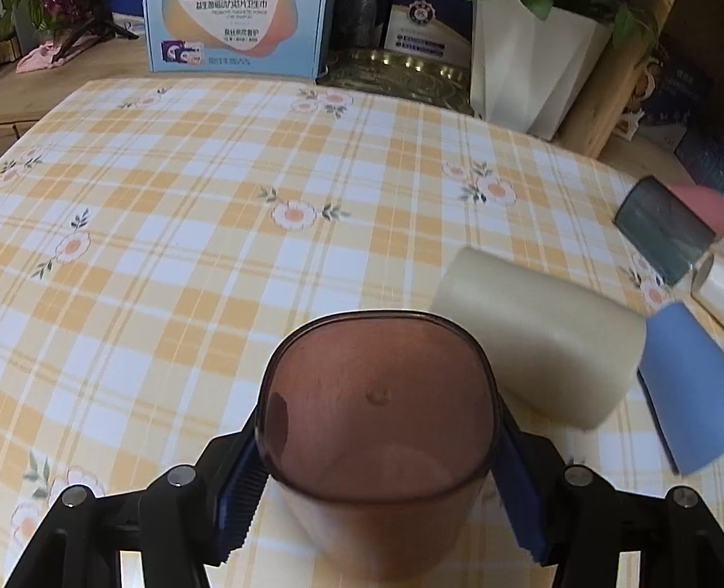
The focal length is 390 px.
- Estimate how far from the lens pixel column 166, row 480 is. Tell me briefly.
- Pixel column 166, row 480 is at a depth of 2.8 inches.
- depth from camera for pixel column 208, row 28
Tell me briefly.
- From where the picture was taken, pixel column 208, row 28 is about 16.4 inches away.
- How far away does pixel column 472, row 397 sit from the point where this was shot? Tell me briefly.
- Pixel column 472, row 397 is at a depth of 3.7 inches.
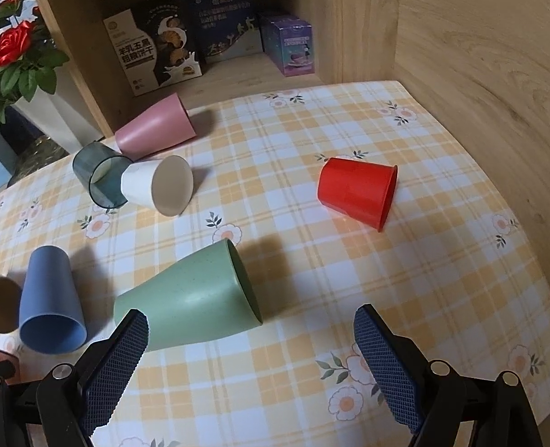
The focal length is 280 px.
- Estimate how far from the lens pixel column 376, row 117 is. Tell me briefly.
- Pixel column 376, row 117 is at a depth of 15.2 inches.
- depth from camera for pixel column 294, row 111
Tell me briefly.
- From where the picture was taken, pixel column 294, row 111 is about 15.9 inches away.
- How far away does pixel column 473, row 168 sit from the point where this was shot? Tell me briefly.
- Pixel column 473, row 168 is at a depth of 12.4 inches.
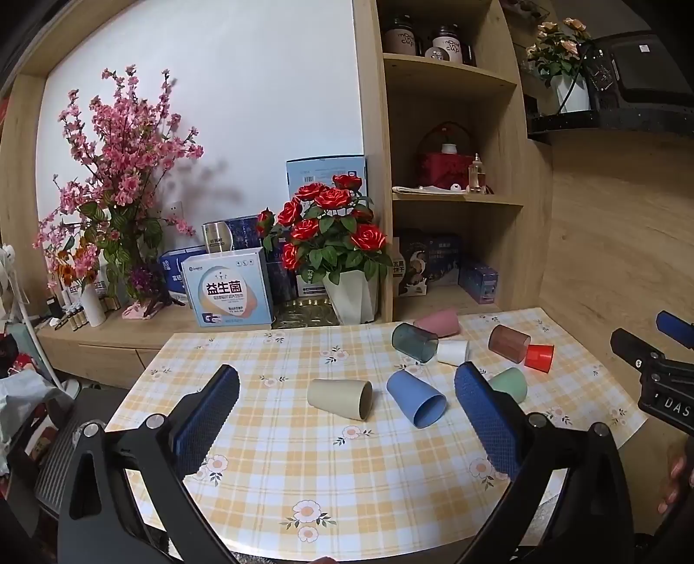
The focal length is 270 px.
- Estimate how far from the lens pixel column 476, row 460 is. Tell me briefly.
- Pixel column 476, row 460 is at a depth of 12.6 inches.
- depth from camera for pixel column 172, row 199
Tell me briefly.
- From where the picture was taken, pixel column 172, row 199 is about 36.2 inches away.
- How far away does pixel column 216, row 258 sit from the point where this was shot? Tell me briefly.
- Pixel column 216, row 258 is at a depth of 29.0 inches.
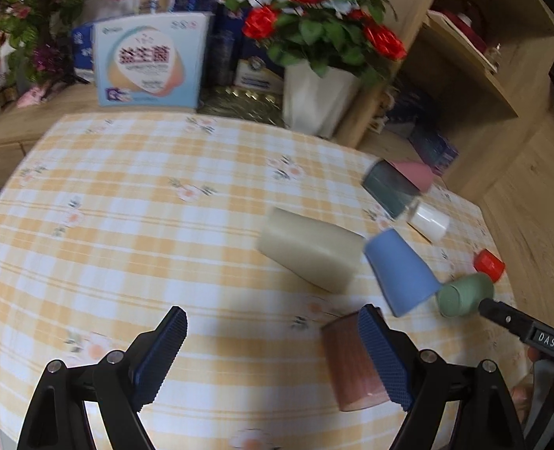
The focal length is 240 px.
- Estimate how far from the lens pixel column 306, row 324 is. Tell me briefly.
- Pixel column 306, row 324 is at a depth of 9.5 inches.
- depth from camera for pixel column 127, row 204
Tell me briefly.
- From where the picture was taken, pixel column 127, row 204 is about 10.6 inches away.
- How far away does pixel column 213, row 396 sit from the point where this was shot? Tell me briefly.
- Pixel column 213, row 396 is at a depth of 6.8 inches.
